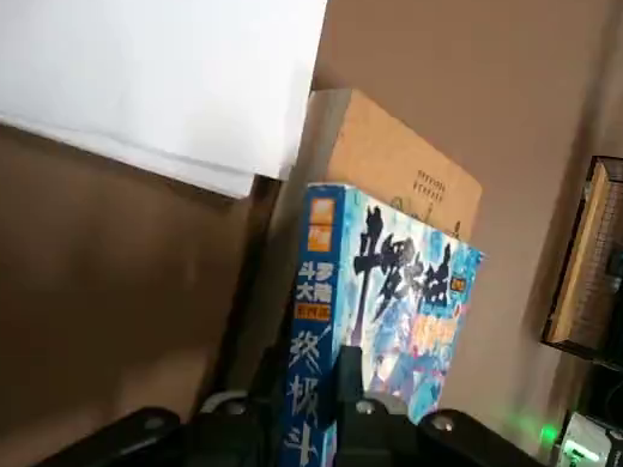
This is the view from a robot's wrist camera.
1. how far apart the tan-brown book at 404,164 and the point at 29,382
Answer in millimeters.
161 millimeters
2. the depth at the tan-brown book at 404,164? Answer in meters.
0.211 meters
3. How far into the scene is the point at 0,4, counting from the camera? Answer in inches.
4.0 inches
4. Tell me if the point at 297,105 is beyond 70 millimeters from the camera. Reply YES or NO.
YES
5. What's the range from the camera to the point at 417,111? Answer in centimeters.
24.7 centimeters
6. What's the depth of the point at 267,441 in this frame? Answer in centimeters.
12.0 centimeters
